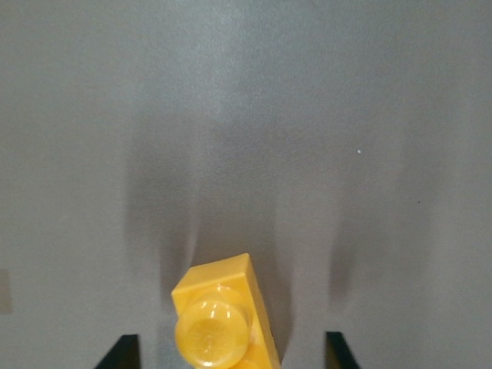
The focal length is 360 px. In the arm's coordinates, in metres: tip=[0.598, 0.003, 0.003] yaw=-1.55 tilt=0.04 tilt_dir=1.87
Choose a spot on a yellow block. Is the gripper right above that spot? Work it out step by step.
Yellow block: at (226, 307)
Where the gripper would land: (233, 344)
Offset right in the image ≈ 0.003 m
Offset up in the image ≈ 0.031 m
Image right, in the arm's axes = (cos(yaw), sin(yaw)) = (cos(-1.55), sin(-1.55)) = (0.021, -1.000)
Image up, in the arm's axes = (-sin(yaw), cos(yaw)) = (1.000, 0.021)
Move = offset right × image right + offset up × image up = 0.003 × (0.021, -1.000) + 0.031 × (1.000, 0.021) = (0.031, -0.002) m
Goal = tip + move = (0.598, 0.003) + (0.031, -0.002) = (0.629, 0.001) m
Length of the move = √(0.031² + (-0.002)²) = 0.031 m
Lined up (within 0.02 m)? 0.031 ≥ 0.02, so no
